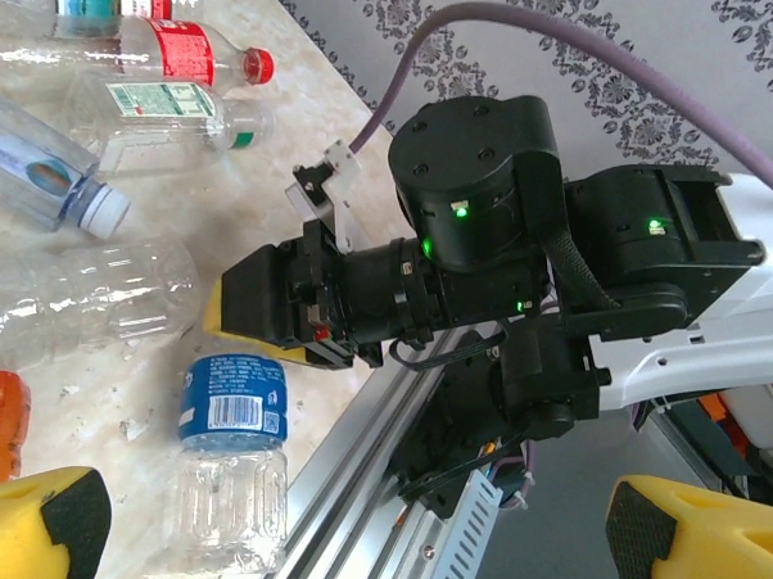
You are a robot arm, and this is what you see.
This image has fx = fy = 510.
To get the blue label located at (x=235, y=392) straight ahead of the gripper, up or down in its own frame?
Down.
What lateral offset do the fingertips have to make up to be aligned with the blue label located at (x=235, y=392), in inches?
Left 2.7 inches.
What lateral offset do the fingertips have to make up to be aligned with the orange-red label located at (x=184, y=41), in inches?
Left 5.2 inches.
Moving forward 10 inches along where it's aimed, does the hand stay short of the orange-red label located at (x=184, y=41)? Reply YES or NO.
YES.
